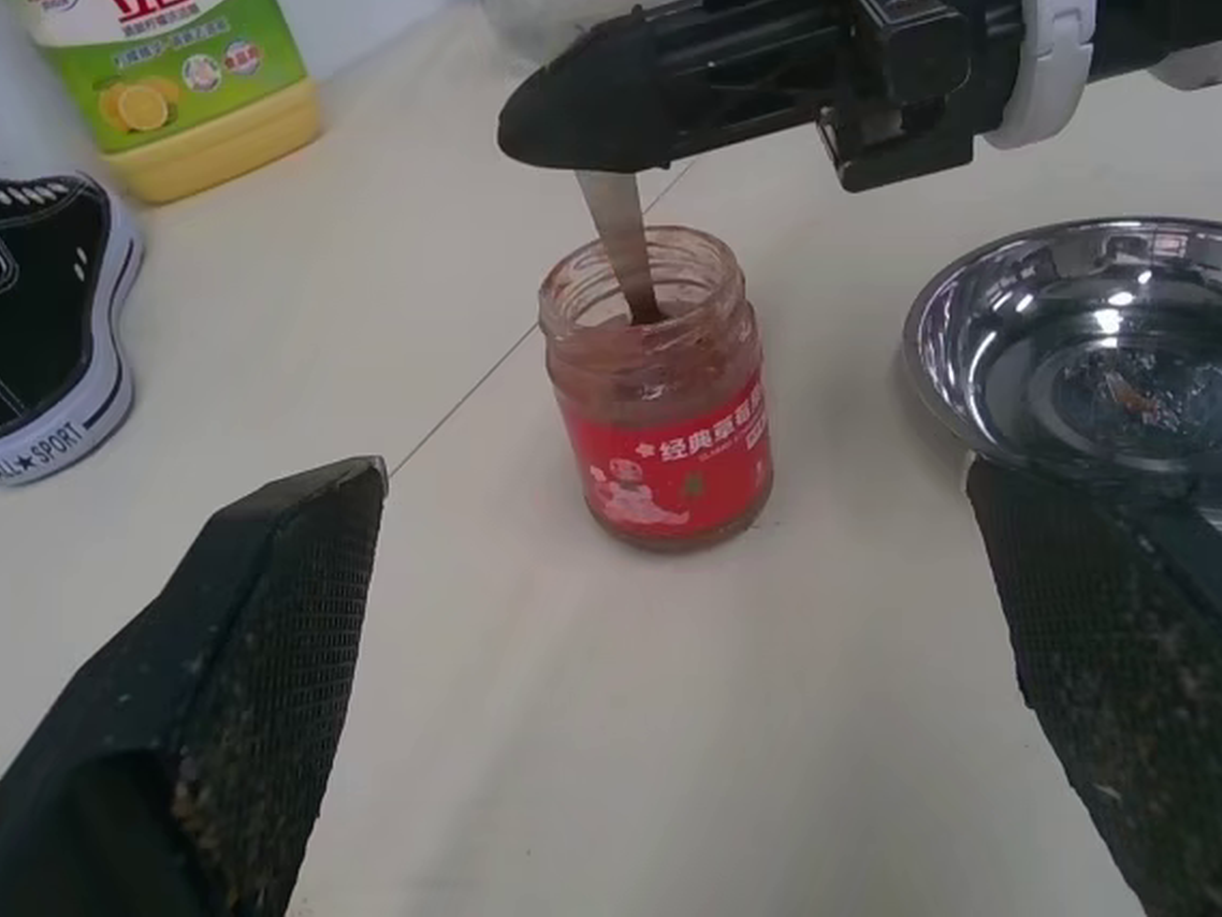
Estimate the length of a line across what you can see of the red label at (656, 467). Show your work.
Real span ≈ 5.2 cm
Opposite edges: (584, 480), (770, 447)
Span in pixels = √((770 - 584)² + (480 - 447)²) = 189 px
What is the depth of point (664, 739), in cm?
20.4
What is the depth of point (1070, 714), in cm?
7.9
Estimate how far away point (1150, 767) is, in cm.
6.8
